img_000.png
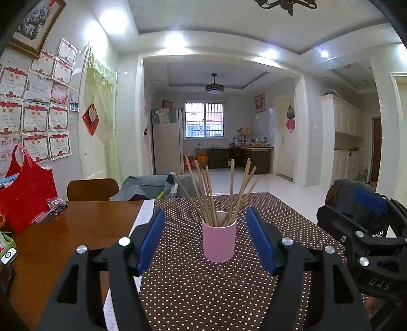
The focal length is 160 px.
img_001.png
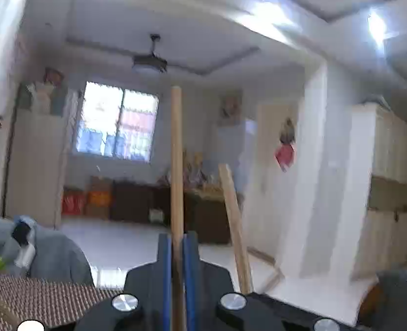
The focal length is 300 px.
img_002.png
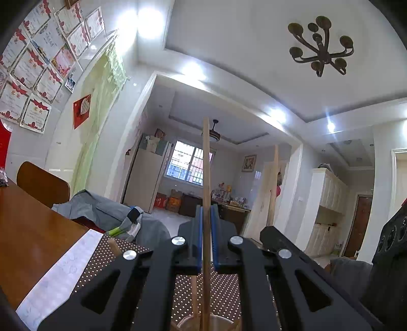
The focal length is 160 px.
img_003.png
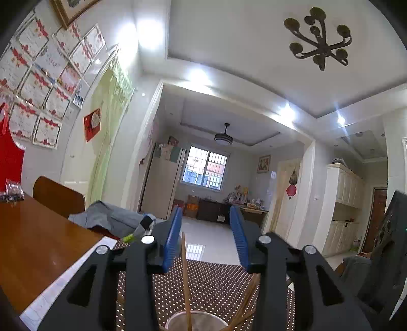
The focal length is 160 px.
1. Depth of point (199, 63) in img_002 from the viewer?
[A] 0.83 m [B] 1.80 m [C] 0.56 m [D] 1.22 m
[B] 1.80 m
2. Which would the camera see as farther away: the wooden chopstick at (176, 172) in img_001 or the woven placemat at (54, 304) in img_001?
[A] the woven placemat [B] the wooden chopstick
[A] the woven placemat
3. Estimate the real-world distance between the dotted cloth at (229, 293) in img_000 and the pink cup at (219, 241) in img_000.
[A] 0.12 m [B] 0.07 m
[A] 0.12 m
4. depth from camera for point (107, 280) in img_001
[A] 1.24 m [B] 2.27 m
[B] 2.27 m
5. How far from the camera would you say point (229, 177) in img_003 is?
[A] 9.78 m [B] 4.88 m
[B] 4.88 m
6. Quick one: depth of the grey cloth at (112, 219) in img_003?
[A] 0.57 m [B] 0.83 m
[A] 0.57 m
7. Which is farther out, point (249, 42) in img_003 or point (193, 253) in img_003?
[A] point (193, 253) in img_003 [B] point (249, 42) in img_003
[A] point (193, 253) in img_003
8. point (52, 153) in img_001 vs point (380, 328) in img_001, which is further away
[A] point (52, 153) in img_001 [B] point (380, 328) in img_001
[A] point (52, 153) in img_001
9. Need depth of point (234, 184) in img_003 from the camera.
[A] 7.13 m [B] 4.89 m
[B] 4.89 m
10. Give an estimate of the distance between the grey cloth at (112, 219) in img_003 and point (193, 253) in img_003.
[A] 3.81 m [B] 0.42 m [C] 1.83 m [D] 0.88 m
[C] 1.83 m
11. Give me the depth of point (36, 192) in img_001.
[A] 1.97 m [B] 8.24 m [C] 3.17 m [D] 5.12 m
[C] 3.17 m
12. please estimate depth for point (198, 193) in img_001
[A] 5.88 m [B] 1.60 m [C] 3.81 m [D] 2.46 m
[C] 3.81 m
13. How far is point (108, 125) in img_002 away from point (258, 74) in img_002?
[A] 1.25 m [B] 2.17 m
[B] 2.17 m
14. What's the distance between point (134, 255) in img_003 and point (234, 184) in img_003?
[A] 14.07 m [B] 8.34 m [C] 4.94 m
[C] 4.94 m
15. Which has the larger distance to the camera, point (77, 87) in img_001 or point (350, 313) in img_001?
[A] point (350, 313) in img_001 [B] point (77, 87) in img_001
[B] point (77, 87) in img_001
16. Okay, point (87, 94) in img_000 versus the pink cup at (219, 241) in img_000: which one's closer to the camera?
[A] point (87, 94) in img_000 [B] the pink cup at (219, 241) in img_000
[B] the pink cup at (219, 241) in img_000
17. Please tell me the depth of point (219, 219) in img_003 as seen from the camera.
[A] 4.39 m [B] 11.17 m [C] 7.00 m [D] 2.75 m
[A] 4.39 m
